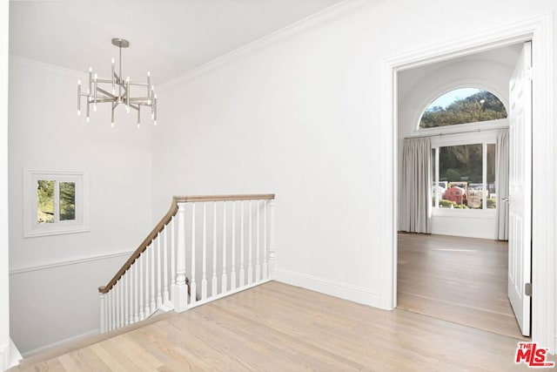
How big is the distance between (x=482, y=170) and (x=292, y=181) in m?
5.19

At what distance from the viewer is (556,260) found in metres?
2.08

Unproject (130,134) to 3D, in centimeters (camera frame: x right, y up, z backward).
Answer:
(-268, 93, -569)

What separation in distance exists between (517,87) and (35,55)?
18.9 ft

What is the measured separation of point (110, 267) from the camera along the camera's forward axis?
538cm

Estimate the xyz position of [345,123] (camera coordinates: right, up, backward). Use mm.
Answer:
(662, 623, -3117)

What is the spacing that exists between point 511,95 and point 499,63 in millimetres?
3963

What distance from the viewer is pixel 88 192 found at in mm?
5145

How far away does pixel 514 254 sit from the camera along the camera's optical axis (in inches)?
106

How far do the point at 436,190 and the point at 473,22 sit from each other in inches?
217

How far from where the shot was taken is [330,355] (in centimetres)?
205

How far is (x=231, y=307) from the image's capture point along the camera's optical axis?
9.32ft

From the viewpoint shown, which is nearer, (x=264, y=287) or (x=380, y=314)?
(x=380, y=314)

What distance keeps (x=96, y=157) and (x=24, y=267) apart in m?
1.91

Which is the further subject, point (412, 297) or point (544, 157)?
point (412, 297)

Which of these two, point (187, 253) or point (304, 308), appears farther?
point (187, 253)

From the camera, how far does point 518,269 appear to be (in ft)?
8.25

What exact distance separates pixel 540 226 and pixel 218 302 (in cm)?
262

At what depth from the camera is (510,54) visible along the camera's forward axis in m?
5.72

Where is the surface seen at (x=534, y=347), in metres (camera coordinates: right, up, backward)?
(1.72, -1.08, -2.10)

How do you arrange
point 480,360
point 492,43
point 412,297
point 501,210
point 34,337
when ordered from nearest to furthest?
point 480,360 < point 492,43 < point 412,297 < point 34,337 < point 501,210

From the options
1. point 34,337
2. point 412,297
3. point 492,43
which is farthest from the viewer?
point 34,337

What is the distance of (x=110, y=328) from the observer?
395 centimetres
